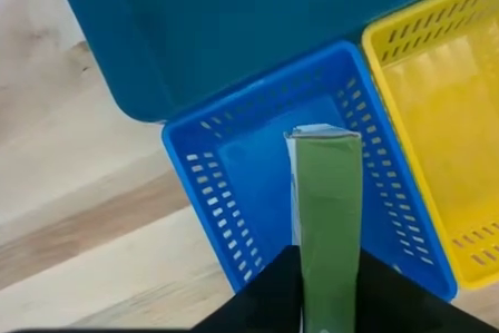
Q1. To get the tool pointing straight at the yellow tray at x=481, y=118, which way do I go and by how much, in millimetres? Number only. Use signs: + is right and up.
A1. (+117, +24)

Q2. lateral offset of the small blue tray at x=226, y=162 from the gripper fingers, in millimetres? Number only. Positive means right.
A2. -57

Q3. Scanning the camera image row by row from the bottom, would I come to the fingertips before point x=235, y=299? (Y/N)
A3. N

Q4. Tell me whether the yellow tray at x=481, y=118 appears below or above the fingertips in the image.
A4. above

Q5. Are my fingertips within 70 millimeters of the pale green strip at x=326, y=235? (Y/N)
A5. Y

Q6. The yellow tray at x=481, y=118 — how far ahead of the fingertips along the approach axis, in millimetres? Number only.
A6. 152

